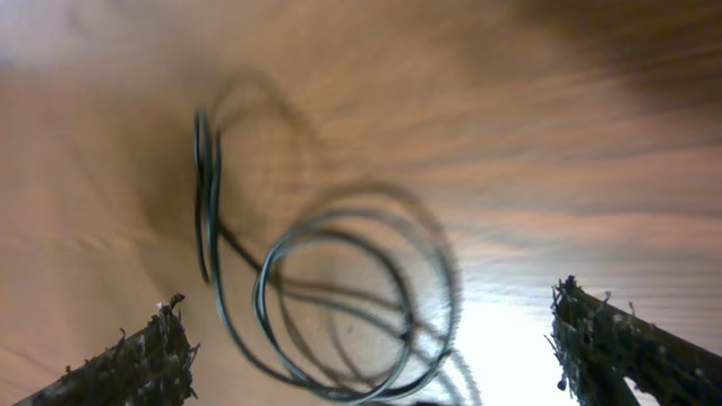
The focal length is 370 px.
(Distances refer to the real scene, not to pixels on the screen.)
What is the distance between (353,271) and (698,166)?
184mm

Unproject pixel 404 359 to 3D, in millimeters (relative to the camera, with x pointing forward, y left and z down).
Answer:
(234, -28, 99)

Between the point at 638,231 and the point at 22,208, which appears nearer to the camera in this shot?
the point at 638,231

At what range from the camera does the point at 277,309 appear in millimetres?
287

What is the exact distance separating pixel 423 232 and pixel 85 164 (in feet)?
1.358

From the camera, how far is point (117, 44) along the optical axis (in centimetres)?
35.5

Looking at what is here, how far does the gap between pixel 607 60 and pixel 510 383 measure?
171 millimetres

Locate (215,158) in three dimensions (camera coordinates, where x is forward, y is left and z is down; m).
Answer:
(0.303, 0.121, -0.037)

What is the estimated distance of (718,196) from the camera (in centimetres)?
15.1

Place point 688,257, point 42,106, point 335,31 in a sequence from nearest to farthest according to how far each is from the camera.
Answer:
1. point 688,257
2. point 335,31
3. point 42,106

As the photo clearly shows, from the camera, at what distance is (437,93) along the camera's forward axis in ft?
0.670

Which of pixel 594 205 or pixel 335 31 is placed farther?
pixel 335 31

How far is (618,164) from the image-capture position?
166mm

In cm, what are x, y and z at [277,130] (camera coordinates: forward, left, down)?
(26.6, 6.0, -5.3)

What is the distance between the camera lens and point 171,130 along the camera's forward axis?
0.329 metres

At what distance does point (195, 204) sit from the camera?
1.062 ft

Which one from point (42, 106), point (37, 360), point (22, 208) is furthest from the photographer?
point (37, 360)

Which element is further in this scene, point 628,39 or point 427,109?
point 427,109

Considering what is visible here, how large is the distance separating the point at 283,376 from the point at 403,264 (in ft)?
0.489

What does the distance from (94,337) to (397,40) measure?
1.681 ft

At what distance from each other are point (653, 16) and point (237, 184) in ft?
0.888

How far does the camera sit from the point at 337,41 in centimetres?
23.2

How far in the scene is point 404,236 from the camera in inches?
8.86
